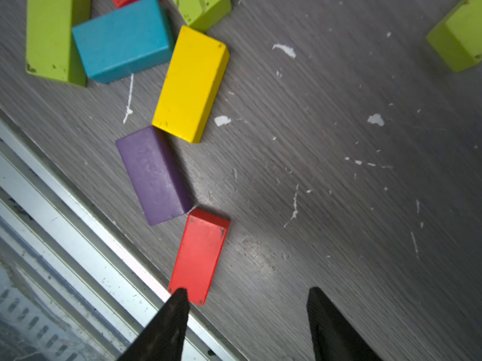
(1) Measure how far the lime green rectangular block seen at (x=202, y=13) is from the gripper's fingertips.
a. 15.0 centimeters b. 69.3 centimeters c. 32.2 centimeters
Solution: a. 15.0 centimeters
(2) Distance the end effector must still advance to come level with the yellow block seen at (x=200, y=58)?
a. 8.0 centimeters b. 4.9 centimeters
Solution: a. 8.0 centimeters
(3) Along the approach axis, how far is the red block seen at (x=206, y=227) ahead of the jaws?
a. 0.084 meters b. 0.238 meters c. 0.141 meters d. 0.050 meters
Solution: d. 0.050 meters
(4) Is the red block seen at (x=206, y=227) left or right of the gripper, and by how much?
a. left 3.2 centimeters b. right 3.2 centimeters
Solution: a. left 3.2 centimeters
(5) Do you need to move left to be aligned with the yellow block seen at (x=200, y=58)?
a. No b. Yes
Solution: b. Yes
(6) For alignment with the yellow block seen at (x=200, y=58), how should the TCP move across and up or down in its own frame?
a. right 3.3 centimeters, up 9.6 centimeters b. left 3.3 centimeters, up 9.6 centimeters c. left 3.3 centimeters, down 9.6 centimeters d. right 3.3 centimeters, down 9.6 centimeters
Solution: b. left 3.3 centimeters, up 9.6 centimeters
